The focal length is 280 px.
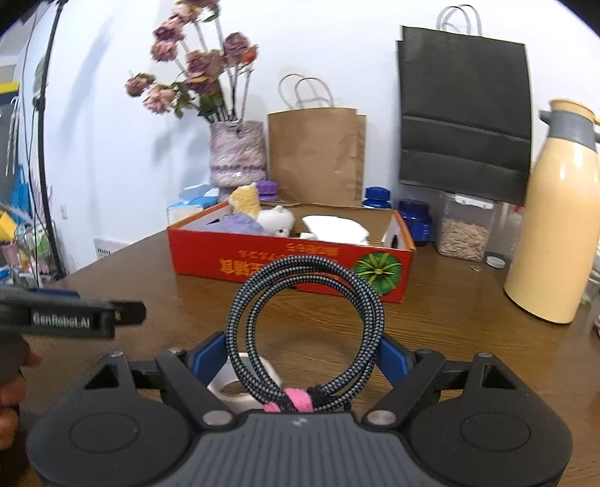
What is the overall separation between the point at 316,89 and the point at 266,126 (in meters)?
0.147

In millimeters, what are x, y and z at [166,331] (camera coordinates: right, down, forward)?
(-140, 63, 261)

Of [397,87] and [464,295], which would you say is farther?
[397,87]

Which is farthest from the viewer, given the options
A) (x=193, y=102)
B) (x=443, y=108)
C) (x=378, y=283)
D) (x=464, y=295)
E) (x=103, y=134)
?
(x=103, y=134)

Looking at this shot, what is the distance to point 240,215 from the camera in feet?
1.499

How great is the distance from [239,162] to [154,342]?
1.382 feet

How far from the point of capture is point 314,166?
0.530 meters

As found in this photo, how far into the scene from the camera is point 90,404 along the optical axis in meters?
0.048

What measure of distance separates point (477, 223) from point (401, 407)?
0.494 m

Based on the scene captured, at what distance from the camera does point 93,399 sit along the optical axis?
1.99 inches

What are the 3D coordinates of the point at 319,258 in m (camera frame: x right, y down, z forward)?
(0.010, -0.006, 0.148)

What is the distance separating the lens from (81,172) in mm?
934

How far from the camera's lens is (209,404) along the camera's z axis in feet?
0.199

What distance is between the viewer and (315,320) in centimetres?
29.3

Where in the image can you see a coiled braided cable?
(306,318)

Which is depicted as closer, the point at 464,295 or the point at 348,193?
the point at 464,295

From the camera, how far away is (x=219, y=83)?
44.5 centimetres

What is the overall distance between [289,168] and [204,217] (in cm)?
22.3
